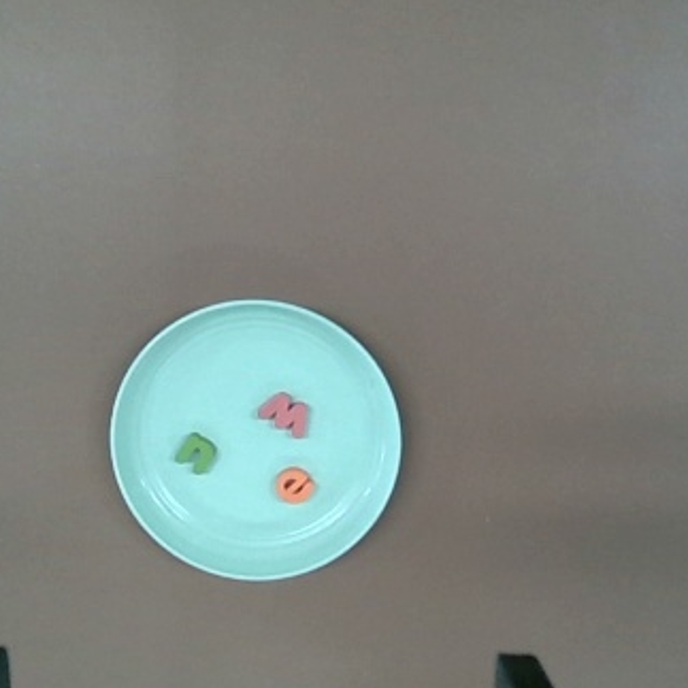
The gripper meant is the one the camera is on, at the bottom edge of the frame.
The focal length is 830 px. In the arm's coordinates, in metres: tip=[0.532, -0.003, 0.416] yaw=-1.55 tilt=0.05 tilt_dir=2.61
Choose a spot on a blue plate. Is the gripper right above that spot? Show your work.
Blue plate: pixel (197, 388)
Spot straight below the gripper: (308, 362)
Gap right in the picture ≈ -0.078 m
Gap up in the picture ≈ -0.017 m
Picture right, in the arm's axes = (cos(yaw), sin(yaw)) = (cos(-1.55), sin(-1.55)) = (0.021, -1.000)
Picture up, in the arm's axes = (-sin(yaw), cos(yaw)) = (1.000, 0.021)
Move = gap right × picture right + gap up × picture up = -0.078 × (0.021, -1.000) + (-0.017) × (1.000, 0.021) = (-0.019, 0.078) m
Target = tip + move = (0.532, -0.003) + (-0.019, 0.078) = (0.513, 0.075) m
Length of the move = √((-0.019)² + 0.078²) = 0.080 m
Lined up (within 0.02 m)? 0.080 ≥ 0.02, so no
